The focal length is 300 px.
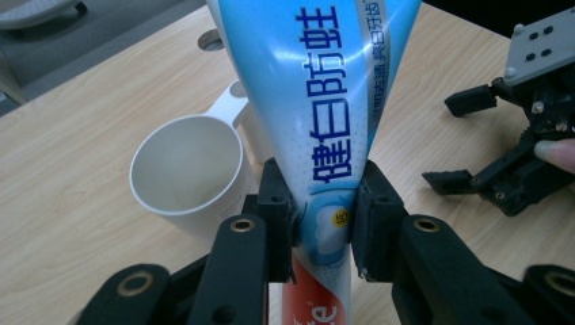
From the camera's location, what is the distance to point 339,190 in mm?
84

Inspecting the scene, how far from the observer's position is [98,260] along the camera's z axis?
0.264m

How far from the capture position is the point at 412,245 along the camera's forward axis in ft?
0.207

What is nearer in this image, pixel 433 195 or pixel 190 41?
pixel 433 195

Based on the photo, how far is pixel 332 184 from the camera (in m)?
0.083

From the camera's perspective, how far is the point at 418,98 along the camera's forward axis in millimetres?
322

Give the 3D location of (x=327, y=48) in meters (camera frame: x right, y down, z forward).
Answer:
(0.009, -0.027, 0.069)

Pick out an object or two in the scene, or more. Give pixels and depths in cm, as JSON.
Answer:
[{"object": "wooden table", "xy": [61, 183], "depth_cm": 31.2}, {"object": "white cup", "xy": [186, 174], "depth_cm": 23.4}]

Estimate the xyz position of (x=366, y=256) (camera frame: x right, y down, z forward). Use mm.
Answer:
(21, 25, 77)

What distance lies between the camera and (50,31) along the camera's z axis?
65.23 inches

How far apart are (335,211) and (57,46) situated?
6.718 feet

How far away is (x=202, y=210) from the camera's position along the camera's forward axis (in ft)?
0.572

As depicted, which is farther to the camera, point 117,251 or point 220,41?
point 220,41

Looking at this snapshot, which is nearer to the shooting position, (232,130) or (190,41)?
(232,130)

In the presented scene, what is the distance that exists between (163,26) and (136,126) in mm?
1495

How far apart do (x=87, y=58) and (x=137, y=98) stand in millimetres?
1469

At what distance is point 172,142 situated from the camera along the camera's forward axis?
0.213 meters

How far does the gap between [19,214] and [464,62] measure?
511 millimetres
